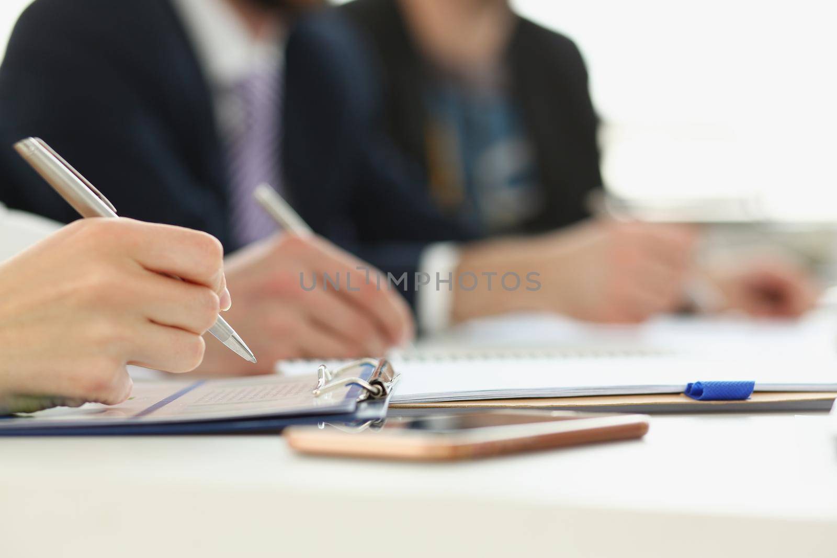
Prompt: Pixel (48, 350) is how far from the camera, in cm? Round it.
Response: 37

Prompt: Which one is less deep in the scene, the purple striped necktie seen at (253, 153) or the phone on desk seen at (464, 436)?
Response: phone on desk

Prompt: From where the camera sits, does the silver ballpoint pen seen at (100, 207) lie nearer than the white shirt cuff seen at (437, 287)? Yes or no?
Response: yes

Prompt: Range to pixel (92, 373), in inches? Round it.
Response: 15

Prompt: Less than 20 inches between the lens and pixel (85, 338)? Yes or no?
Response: yes

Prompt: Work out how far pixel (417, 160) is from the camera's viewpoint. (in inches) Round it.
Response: 45

